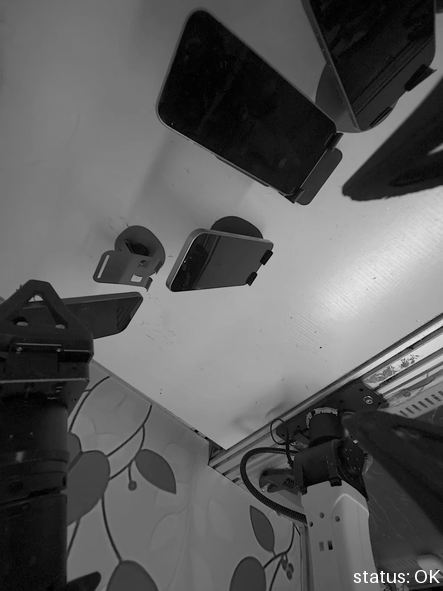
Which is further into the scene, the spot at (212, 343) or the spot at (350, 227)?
spot at (212, 343)
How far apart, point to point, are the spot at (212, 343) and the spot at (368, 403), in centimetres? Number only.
27.3
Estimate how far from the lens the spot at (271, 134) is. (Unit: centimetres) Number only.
22.9
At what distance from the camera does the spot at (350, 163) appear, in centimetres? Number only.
31.9
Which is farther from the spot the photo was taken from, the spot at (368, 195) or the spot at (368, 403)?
spot at (368, 403)
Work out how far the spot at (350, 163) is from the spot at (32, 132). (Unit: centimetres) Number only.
43.8
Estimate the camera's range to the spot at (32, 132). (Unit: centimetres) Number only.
38.7
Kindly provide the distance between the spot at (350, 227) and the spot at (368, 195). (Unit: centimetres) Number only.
28.2
